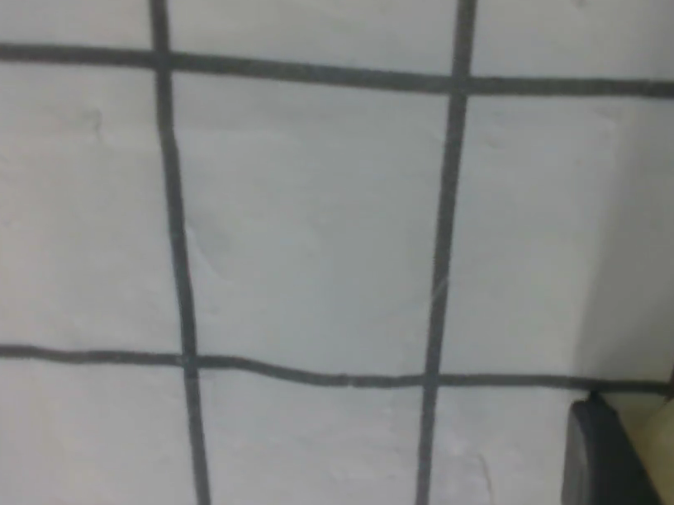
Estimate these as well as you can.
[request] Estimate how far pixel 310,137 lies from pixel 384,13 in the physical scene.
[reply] approximately 1.9cm
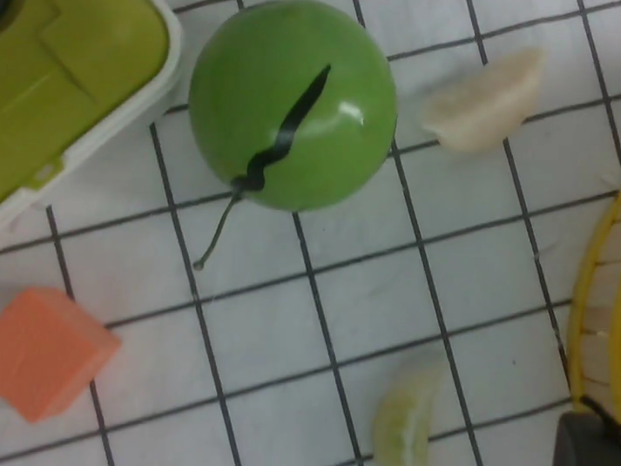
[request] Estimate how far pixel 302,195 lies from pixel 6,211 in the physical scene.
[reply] approximately 9.8cm
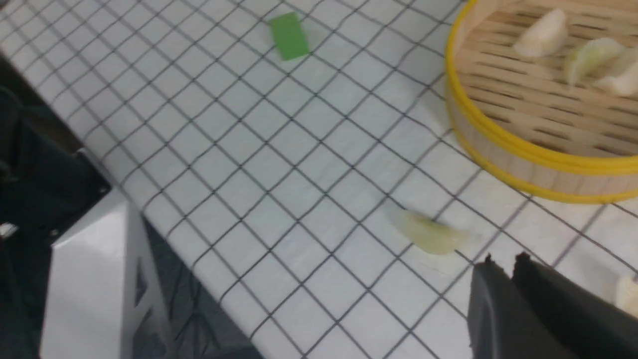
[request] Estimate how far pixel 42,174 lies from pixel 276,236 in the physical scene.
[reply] approximately 24.8cm
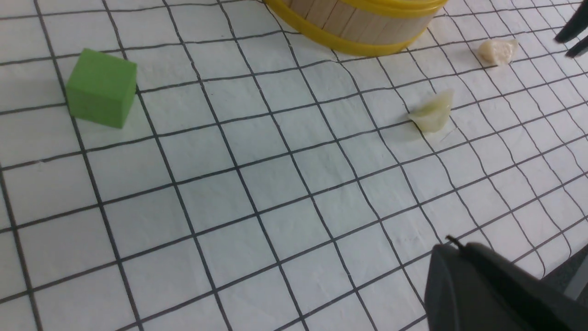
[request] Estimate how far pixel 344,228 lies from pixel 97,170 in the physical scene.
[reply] approximately 18.5cm
